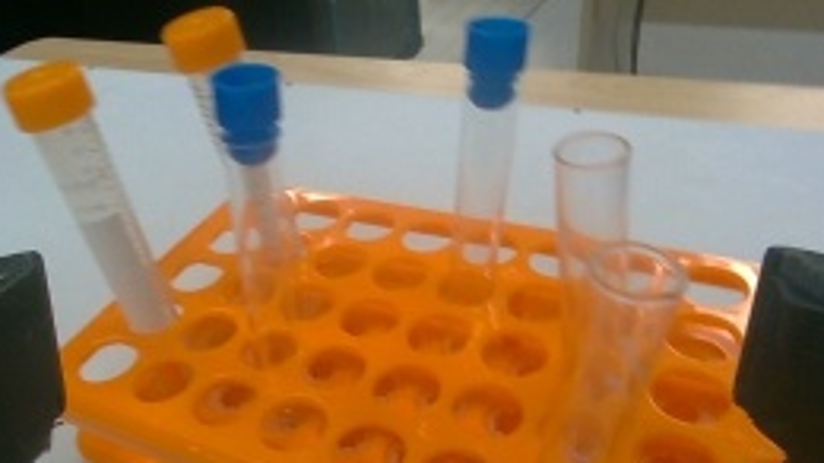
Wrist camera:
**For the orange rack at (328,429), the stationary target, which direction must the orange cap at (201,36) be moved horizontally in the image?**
right

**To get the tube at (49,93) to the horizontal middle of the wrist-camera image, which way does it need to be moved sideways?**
right

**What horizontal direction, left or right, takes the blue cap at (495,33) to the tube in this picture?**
left

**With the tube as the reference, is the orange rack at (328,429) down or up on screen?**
down

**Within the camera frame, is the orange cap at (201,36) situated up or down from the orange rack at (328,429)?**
up

